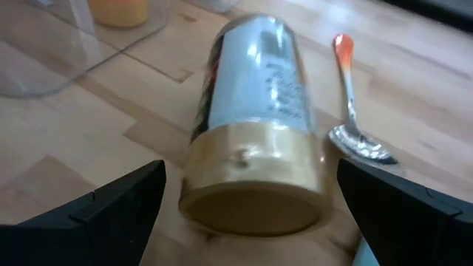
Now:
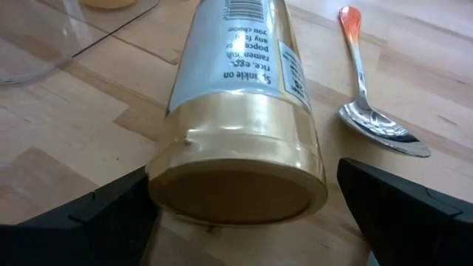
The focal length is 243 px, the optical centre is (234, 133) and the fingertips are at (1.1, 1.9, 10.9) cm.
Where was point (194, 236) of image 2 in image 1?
[195, 245]
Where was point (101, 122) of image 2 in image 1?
[112, 134]
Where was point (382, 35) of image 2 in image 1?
[372, 63]
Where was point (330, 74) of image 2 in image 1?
[323, 97]
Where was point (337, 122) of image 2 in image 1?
[326, 142]
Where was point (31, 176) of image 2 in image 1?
[45, 182]
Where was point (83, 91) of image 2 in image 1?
[95, 105]
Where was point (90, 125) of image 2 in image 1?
[101, 137]
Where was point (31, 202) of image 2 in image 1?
[42, 206]
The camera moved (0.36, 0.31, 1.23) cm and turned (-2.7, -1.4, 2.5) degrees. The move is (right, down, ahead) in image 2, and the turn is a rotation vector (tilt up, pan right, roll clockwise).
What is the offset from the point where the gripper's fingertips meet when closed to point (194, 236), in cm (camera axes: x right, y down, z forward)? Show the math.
Same point in image 1: (195, 245)
Lens distortion: small
Without the rotation = (195, 245) rotated by (2.7, 1.4, -2.5) degrees = (206, 232)
Disparity in x = 206 - 194 = 12 px
Pixels from centre = 206 - 234 = -28 px
Depth = (focal length × move right - pixels from centre × move ahead) / disparity = (243 × 0.36 - (-28) × 1.23) / 12 = (87.48 - (-34.44)) / 12 = 121.92 / 12 = 10.2 cm
Right of the camera = (x - centre x) × depth / focal length = (194 - 234) × 10.2 / 243 = -1.7 cm
Down from the camera = (y - centre y) × depth / focal length = (236 - 133) × 10.2 / 243 = 4.3 cm
From the fingertips = (right, down, depth) - fingertips = (-1.7, 4.3, 10.2) - (1.1, 1.9, 10.9) = (-2.8, 2.4, -0.7) cm
Between the fingers? no
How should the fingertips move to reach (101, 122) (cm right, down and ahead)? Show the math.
Same point in image 1: (112, 134)
Lens distortion: small
Without the rotation = (112, 134) rotated by (2.7, 1.4, -2.5) degrees = (119, 128)
Disparity in x = 119 - 101 = 18 px
Pixels from centre = 119 - 234 = -115 px
Depth = (focal length × move right - pixels from centre × move ahead) / disparity = (243 × 0.36 - (-115) × 1.23) / 18 = (87.48 - (-141.45)) / 18 = 228.93 / 18 = 12.7 cm
Right of the camera = (x - centre x) × depth / focal length = (101 - 234) × 12.7 / 243 = -7.0 cm
Down from the camera = (y - centre y) × depth / focal length = (122 - 133) × 12.7 / 243 = -0.6 cm
From the fingertips = (right, down, depth) - fingertips = (-7.0, -0.6, 12.7) - (1.1, 1.9, 10.9) = (-8.1, -2.5, 1.8) cm
Between the fingers? no
